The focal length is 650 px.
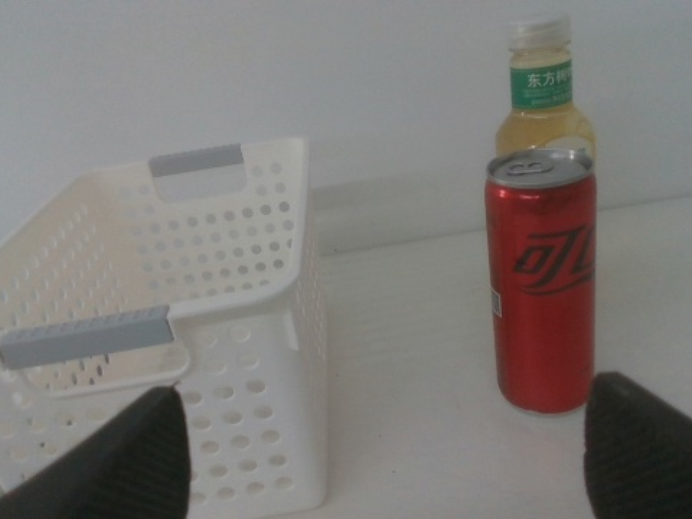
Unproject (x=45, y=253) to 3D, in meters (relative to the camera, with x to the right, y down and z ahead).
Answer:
(-0.192, -0.004, 0.426)

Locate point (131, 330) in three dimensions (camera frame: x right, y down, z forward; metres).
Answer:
(-0.088, 0.029, 0.271)

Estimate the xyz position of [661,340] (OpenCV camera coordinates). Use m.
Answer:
(0.213, 0.055, 0.437)

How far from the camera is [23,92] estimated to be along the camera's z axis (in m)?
0.563

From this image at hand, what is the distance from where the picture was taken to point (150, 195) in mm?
519

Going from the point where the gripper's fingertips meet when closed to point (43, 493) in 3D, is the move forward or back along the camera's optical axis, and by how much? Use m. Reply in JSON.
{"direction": "back", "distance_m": 0.037}

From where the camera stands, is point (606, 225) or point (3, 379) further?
point (606, 225)

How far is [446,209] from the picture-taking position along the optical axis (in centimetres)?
63.2

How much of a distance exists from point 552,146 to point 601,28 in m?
0.273

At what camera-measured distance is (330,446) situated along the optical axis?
0.399 m

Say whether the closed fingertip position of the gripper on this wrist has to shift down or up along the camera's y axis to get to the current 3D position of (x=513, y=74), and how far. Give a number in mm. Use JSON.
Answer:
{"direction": "up", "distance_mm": 136}

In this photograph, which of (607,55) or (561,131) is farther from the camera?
(607,55)

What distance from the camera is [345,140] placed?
1.949 ft

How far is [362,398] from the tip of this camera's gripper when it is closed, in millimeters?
323

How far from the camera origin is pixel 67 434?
0.303 metres

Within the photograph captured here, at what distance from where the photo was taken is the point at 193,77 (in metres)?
0.564

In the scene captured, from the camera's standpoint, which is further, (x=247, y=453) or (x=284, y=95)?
(x=284, y=95)

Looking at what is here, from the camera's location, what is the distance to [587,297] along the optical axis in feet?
1.141

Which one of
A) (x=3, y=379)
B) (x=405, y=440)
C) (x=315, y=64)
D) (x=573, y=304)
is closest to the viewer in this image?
(x=3, y=379)

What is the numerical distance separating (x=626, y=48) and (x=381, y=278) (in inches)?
11.60

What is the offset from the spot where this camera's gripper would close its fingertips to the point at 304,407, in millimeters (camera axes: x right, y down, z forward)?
(-27, 39, 191)

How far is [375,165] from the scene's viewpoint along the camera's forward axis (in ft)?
1.990

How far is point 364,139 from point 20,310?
0.322 metres

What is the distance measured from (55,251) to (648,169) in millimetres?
520

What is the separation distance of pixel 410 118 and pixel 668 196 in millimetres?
270

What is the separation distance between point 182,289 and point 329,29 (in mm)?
250

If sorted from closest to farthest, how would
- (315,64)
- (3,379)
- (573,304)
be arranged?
(3,379)
(573,304)
(315,64)
